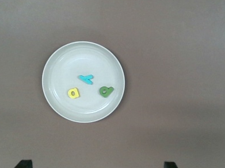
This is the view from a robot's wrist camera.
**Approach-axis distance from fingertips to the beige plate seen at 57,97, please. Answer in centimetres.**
40

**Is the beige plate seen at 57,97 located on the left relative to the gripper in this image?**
yes

